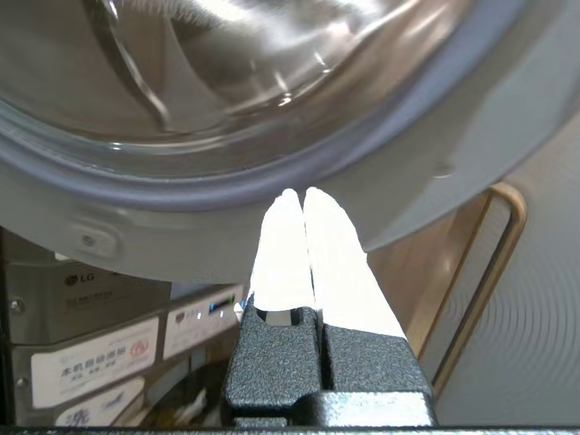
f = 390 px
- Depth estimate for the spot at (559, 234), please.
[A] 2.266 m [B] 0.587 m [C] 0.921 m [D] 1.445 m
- [B]
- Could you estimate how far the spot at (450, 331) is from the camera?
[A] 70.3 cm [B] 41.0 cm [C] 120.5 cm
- [A]
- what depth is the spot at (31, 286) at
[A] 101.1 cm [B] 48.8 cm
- [B]
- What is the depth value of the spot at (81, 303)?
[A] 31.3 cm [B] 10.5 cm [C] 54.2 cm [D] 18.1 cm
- [C]
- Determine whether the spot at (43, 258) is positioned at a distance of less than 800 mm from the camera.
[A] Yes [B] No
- [A]
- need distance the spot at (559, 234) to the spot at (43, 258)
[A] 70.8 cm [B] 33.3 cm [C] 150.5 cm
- [A]
